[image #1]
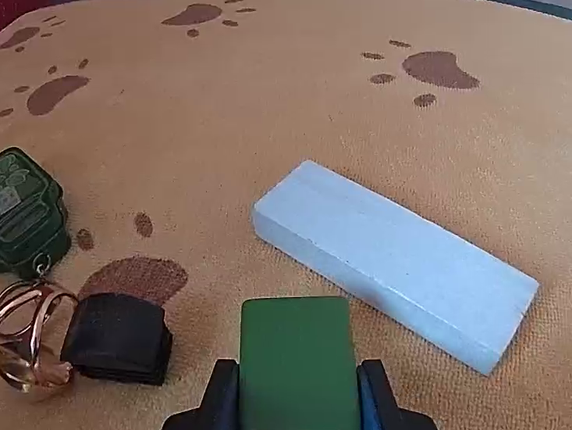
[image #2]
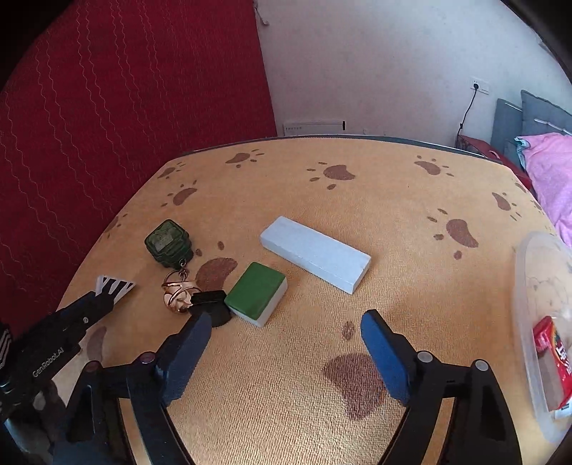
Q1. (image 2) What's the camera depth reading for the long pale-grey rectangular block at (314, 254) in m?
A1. 0.168 metres

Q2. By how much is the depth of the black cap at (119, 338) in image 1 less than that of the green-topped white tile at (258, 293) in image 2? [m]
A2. 0.026 metres

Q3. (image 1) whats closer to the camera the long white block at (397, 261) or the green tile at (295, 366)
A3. the green tile

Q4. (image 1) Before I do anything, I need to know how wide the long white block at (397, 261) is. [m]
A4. 0.032 metres

